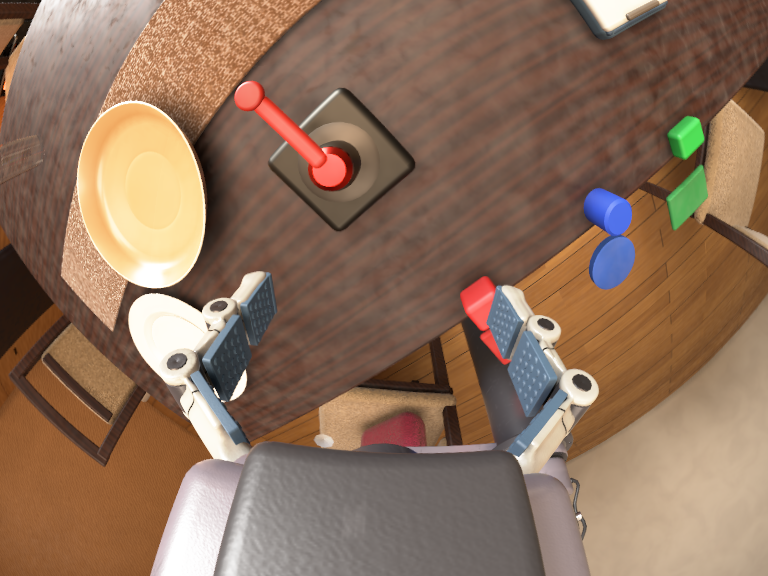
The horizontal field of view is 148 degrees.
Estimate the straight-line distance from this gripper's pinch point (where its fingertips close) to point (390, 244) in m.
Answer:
0.24

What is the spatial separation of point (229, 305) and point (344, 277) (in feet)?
0.97

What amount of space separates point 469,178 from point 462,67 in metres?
0.13

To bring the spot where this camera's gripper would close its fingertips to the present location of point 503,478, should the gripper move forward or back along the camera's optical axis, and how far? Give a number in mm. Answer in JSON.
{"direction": "back", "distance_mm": 115}

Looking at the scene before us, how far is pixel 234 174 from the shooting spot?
32.4 centimetres

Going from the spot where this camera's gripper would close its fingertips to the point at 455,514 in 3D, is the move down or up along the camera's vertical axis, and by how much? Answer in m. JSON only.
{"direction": "down", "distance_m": 0.017}

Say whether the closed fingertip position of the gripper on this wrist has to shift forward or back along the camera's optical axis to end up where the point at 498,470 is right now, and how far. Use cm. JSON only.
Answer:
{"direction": "back", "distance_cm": 11.4}

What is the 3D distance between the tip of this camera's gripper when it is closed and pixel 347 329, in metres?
0.32

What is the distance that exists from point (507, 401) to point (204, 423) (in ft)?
1.77

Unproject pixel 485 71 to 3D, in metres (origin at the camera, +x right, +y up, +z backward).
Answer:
(0.114, 0.243, -0.259)

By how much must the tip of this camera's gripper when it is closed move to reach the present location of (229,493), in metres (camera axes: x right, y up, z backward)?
(-0.026, -0.030, 0.103)

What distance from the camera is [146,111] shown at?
0.765 ft

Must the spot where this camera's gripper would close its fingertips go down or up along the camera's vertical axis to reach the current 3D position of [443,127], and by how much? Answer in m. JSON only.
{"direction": "up", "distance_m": 0.186}

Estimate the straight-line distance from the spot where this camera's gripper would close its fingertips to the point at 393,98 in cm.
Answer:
25.6

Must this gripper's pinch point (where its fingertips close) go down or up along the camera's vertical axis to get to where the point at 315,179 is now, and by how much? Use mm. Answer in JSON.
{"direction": "up", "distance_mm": 108}

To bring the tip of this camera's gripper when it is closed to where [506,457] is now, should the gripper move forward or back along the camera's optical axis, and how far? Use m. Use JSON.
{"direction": "back", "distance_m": 0.112}

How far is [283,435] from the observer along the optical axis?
2.00 metres

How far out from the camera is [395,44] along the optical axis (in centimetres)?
24.8

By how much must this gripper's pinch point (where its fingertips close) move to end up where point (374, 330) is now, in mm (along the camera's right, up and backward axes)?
(-14, -60, -309)

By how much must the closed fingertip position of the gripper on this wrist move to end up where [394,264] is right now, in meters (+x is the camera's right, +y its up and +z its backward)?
(0.014, 0.036, -0.251)
